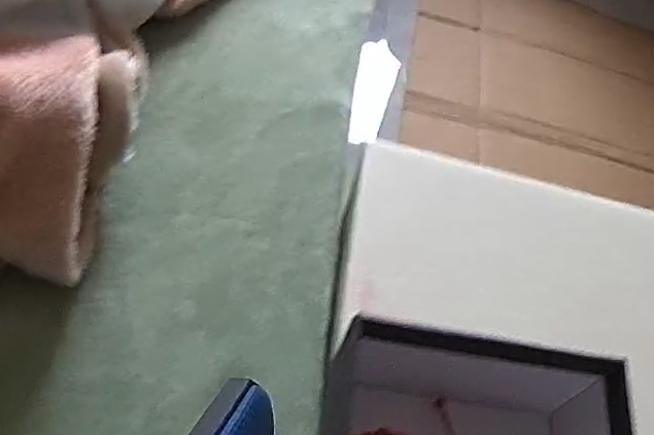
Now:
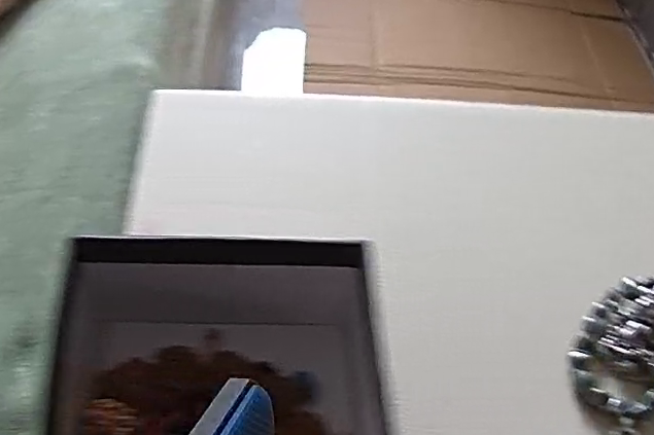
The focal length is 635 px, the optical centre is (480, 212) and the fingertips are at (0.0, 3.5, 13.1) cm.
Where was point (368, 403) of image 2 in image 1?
out of view
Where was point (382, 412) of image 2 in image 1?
out of view
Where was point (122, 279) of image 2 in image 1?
[386, 355]
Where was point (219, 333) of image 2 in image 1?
[444, 407]
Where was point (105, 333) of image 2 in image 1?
[350, 397]
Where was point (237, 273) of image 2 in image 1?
[494, 367]
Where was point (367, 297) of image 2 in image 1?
[626, 409]
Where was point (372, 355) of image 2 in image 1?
out of view
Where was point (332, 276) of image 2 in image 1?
[579, 380]
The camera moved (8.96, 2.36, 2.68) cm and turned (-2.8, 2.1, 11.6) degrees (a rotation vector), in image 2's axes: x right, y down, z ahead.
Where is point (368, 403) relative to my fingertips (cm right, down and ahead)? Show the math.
In image 1: out of view, so can't triangulate
Depth: about 18.5 cm
Right of the camera: about -3.4 cm
Down from the camera: about 5.8 cm
Offset = (right, down, depth) - fingertips = (-3.4, 5.8, 18.5) - (0.0, 3.5, 13.1) = (-3.4, 2.3, 5.4) cm
Would closing now pinch that exact spot? no
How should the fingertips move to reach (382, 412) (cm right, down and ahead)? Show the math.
In image 1: out of view, so can't triangulate
Depth: about 17.2 cm
Right of the camera: about -2.8 cm
Down from the camera: about 5.7 cm
Offset = (right, down, depth) - fingertips = (-2.8, 5.7, 17.2) - (0.0, 3.5, 13.1) = (-2.8, 2.2, 4.1) cm
Would closing now pinch that exact spot? no
